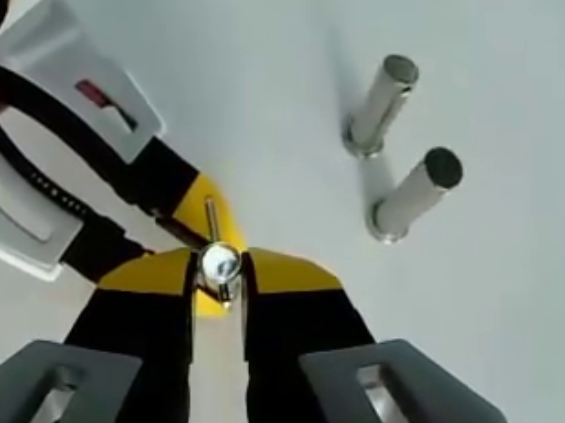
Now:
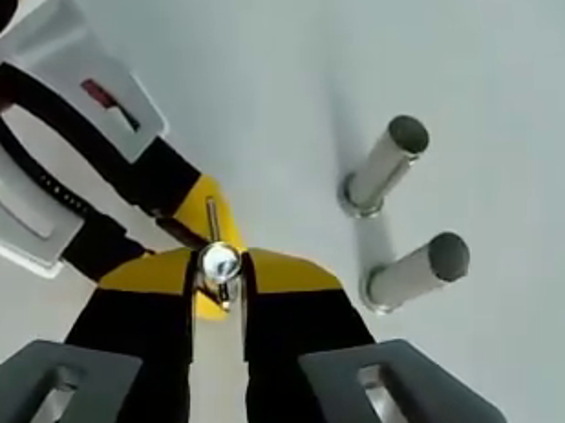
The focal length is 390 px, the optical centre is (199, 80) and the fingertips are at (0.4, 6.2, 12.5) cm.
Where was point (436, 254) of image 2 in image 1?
[432, 165]
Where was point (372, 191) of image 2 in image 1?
[372, 130]
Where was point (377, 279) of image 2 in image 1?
[381, 209]
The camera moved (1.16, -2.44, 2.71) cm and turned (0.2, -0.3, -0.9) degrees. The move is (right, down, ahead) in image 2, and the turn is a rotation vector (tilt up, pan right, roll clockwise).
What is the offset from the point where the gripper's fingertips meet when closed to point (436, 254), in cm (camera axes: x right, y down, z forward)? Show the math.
In image 1: (432, 165)
Lens distortion: too large to triangulate
Depth by eye ~ 10.9 cm
Right of the camera ~ 8.4 cm
Down from the camera ~ 6.2 cm
Offset = (right, down, depth) - fingertips = (8.4, 6.2, 10.9) - (0.4, 6.2, 12.5) = (8.0, 0.0, -1.6) cm
If I closed now, would that point be between the fingertips? no
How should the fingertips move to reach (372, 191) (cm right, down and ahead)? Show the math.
In image 1: (372, 130)
Lens distortion: too large to triangulate
Depth by eye ~ 16.7 cm
Right of the camera ~ 8.2 cm
Down from the camera ~ 5.3 cm
Offset = (right, down, depth) - fingertips = (8.2, 5.3, 16.7) - (0.4, 6.2, 12.5) = (7.8, -0.9, 4.2) cm
If I closed now, would that point be between the fingertips? no
